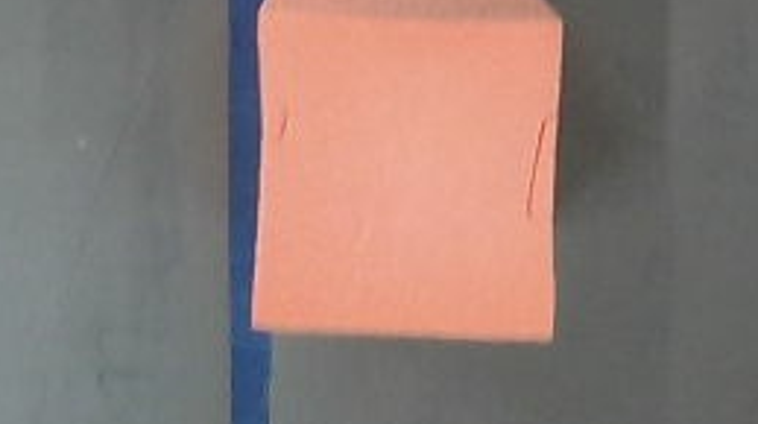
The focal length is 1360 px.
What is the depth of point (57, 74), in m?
0.316
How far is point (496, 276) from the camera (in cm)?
26.1
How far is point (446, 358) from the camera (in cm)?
32.6
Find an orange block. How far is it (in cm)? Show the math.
Position in the image: (405, 89)
Opposite edges: (263, 153), (555, 163)
Size in the image = sqrt((555 - 263)**2 + (163 - 153)**2) = 292 px
Real size ~ 5.5 cm
Distance from the camera = focal length * real size / size in the image = 1360 * 5.5 / 292 = 25.6 cm
